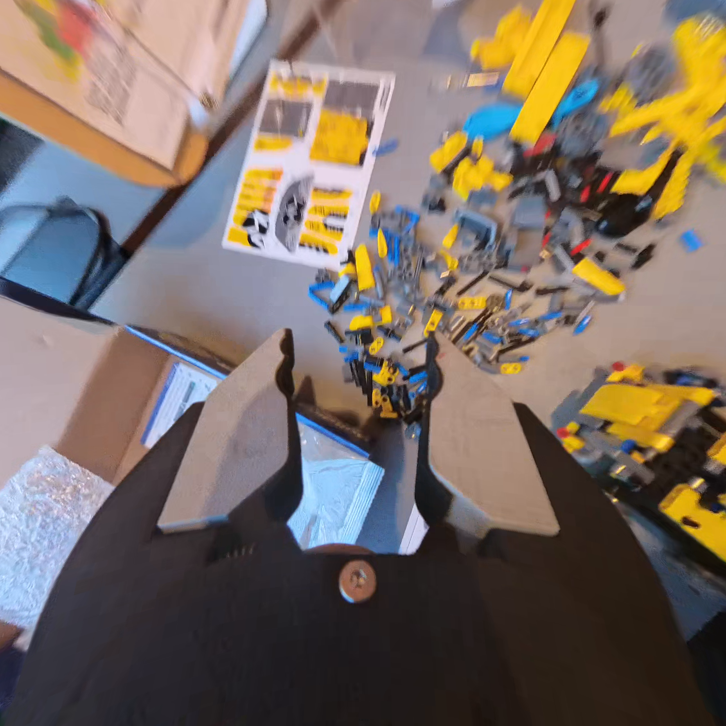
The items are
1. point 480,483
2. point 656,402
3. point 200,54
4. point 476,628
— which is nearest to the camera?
point 476,628

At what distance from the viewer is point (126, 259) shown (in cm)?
32.6

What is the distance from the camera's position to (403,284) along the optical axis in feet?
0.914

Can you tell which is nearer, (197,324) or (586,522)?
(586,522)

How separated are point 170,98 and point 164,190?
117 mm

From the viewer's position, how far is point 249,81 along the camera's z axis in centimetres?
31.6

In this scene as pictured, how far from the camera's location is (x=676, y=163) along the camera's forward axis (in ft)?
0.833

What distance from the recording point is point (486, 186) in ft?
0.846

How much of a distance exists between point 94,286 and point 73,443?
164mm

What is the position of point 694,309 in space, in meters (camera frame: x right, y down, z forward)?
(0.262, -0.043, 0.252)

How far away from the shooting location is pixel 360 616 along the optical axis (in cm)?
4.6

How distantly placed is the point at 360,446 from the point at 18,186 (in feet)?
1.556

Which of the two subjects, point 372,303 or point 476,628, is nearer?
point 476,628

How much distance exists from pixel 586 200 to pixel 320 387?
276mm

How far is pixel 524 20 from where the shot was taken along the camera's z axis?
27.1cm

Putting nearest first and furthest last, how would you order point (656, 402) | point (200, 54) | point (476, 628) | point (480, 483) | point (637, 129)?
point (476, 628) → point (480, 483) → point (656, 402) → point (200, 54) → point (637, 129)

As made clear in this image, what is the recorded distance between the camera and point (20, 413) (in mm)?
251

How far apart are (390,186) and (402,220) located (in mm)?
39

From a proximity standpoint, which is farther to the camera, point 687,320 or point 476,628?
point 687,320

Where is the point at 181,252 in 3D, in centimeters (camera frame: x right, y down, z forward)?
(-18.3, -11.2, 31.5)

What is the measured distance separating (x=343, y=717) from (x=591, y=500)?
5.9cm

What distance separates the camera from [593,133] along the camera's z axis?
258 mm

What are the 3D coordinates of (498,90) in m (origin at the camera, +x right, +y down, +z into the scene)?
(0.121, -0.245, 0.282)
